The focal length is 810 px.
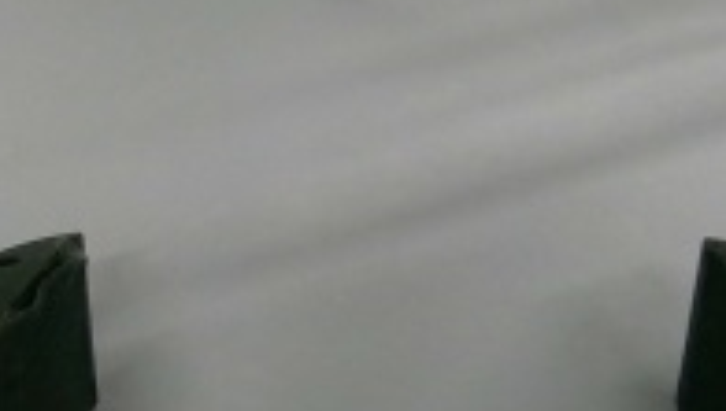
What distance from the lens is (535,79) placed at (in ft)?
0.584

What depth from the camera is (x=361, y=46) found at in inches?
7.03

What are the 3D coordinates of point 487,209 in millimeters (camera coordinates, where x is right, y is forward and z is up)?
(24, 158, -1)

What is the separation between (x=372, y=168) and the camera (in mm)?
162

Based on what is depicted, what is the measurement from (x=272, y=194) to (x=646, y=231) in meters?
0.072

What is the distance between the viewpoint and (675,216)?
0.161 meters

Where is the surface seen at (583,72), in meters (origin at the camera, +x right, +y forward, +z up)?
(0.048, 0.180, 0.029)

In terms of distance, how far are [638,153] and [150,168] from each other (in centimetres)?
9.9

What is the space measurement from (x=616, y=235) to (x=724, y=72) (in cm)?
5.4

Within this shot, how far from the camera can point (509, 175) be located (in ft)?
0.539

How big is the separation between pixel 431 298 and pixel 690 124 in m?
0.075

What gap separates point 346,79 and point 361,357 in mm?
69

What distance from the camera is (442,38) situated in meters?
0.182

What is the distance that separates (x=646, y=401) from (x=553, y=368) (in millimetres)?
15

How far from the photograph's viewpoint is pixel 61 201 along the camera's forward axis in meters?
0.149

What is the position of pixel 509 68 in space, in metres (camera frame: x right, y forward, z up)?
(0.032, 0.179, 0.030)

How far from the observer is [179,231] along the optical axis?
5.75 inches

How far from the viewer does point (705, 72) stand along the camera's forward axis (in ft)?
0.599
